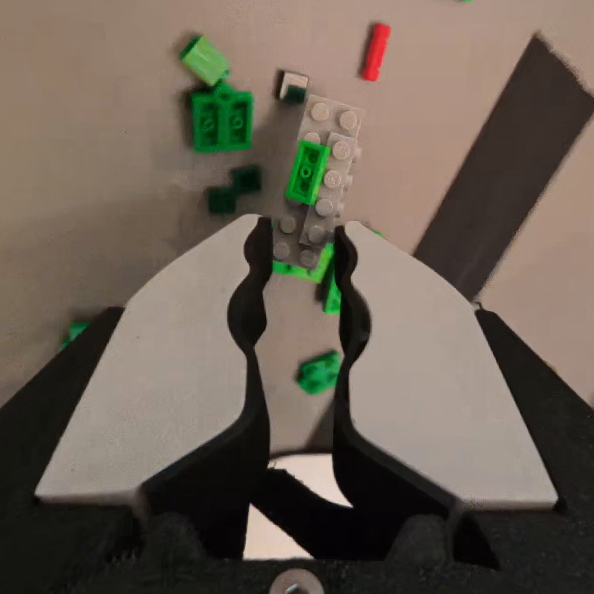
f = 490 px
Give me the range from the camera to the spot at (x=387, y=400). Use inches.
I'd estimate 3 inches.

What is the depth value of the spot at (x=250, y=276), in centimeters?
Somewhere near 10 centimeters.

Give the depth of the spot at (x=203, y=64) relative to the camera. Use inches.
It's roughly 5 inches from the lens.

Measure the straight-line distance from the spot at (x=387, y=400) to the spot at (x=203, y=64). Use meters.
roughly 0.09 meters

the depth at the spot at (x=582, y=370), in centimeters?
Roughly 28 centimeters.

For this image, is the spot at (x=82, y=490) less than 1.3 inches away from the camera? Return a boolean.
false

